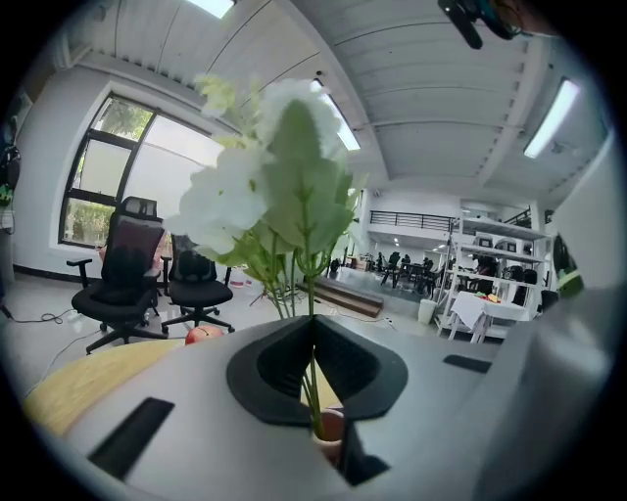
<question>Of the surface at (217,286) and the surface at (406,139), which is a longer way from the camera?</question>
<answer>The surface at (406,139).</answer>
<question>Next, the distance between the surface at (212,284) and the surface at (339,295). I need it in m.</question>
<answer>2.24 m.</answer>
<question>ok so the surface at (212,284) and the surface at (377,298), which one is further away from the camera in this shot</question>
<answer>The surface at (377,298).</answer>
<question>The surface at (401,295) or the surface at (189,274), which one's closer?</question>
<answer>The surface at (189,274).</answer>
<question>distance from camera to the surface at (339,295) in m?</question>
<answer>2.79 m.</answer>
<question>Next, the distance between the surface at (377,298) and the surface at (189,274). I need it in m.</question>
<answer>2.93 m.</answer>
